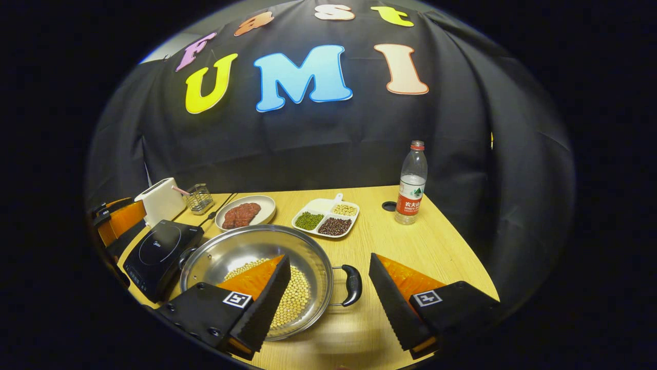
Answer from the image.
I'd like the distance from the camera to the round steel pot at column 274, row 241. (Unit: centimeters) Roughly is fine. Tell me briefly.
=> Roughly 31 centimeters from the viewpoint.
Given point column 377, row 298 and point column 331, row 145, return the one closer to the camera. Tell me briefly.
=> It looks like point column 377, row 298 is nearer.
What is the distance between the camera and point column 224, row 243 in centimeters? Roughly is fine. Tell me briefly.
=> Somewhere near 28 centimeters.
